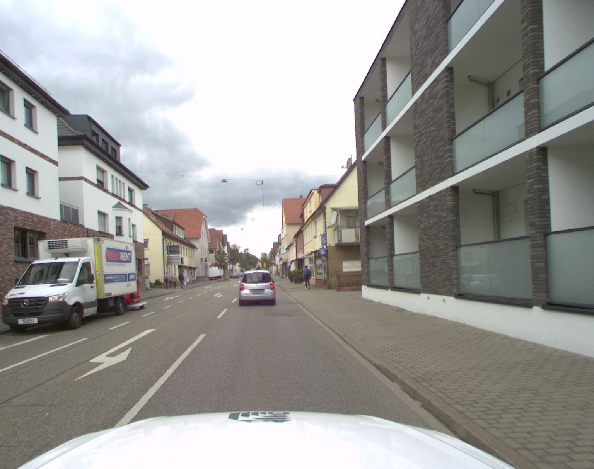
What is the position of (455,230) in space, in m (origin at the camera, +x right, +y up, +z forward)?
(3.80, 0.06, 9.77)

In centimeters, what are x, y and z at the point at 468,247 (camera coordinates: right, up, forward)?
(385, -34, 914)

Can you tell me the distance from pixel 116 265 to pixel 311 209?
24.1 metres

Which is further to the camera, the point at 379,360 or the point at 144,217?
the point at 144,217

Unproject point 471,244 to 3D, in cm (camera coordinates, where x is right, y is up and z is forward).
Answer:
(386, -26, 898)

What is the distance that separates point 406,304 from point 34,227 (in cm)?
1583

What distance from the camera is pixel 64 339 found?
9.28 m

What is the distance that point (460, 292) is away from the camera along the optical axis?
958cm

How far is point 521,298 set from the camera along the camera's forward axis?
7.41 meters

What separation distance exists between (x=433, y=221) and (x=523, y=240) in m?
3.37

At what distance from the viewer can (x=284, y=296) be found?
23.1 meters

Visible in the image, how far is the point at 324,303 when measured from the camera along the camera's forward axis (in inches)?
644

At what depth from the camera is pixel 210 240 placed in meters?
77.0

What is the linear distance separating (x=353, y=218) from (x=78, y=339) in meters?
20.7

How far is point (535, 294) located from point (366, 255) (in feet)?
34.6

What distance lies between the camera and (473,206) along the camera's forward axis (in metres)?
10.8

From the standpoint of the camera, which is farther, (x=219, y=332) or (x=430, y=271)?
(x=430, y=271)

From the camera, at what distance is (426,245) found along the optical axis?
1116 cm

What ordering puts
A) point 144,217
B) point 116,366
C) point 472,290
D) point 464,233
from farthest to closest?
point 144,217 → point 464,233 → point 472,290 → point 116,366

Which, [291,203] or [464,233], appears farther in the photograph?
[291,203]

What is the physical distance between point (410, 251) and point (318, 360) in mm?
8935

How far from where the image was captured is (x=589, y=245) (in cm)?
598

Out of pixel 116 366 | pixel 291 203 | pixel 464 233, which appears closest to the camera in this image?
pixel 116 366
